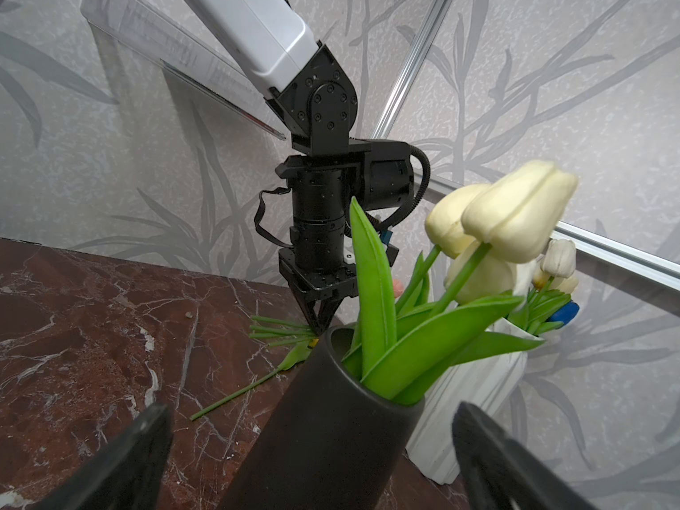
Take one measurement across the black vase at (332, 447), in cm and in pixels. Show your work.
Real size ≈ 7.7 cm
Endpoints: (272, 412), (387, 480)
Apparent size = √((387 - 272)² + (480 - 412)²) = 134 px
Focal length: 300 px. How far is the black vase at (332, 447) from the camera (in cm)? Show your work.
Depth = focal length × real size / apparent size = 300 × 7.7 / 134 = 17.2 cm
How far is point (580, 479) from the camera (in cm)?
43.8
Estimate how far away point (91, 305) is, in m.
0.430
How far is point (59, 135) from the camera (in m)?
0.521
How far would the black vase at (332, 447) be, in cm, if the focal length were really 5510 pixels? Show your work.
Depth = focal length × real size / apparent size = 5510 × 7.7 / 134 = 316.6 cm
